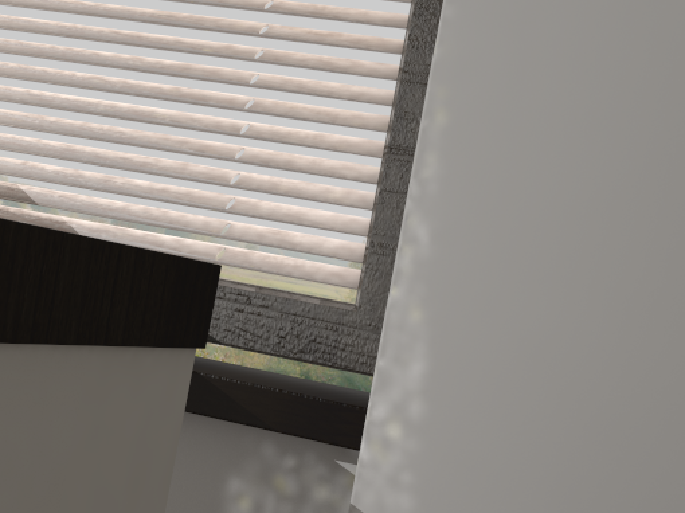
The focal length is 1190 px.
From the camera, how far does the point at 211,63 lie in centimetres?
1145

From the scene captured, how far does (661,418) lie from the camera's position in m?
1.16

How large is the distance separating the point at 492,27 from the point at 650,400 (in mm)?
412

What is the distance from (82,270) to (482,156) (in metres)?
0.71

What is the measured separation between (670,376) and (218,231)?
0.69m

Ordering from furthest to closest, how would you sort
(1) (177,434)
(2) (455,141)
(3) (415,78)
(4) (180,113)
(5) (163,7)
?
(5) (163,7) > (4) (180,113) > (3) (415,78) > (2) (455,141) > (1) (177,434)

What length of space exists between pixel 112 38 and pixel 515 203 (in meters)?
0.74

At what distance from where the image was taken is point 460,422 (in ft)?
3.97

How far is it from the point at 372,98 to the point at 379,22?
0.34ft

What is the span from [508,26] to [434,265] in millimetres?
259

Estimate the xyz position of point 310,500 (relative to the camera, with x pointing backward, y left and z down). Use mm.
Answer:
(-1361, 36, 277)

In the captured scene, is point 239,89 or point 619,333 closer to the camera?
point 619,333

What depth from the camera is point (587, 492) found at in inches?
46.1

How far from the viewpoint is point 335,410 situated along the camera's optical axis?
4.28ft

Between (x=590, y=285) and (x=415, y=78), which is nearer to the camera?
(x=590, y=285)

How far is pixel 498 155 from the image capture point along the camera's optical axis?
122 cm

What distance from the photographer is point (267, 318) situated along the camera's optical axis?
156 centimetres

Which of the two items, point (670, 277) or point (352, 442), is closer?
point (670, 277)

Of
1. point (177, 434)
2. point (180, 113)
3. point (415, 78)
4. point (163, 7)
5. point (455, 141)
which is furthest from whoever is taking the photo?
point (163, 7)

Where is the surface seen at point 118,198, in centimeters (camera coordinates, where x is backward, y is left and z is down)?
(-1103, 208, -54)

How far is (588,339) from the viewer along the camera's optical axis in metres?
1.18

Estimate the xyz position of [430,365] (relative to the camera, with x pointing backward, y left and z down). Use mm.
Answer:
(-1223, -90, 112)

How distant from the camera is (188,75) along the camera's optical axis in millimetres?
1646
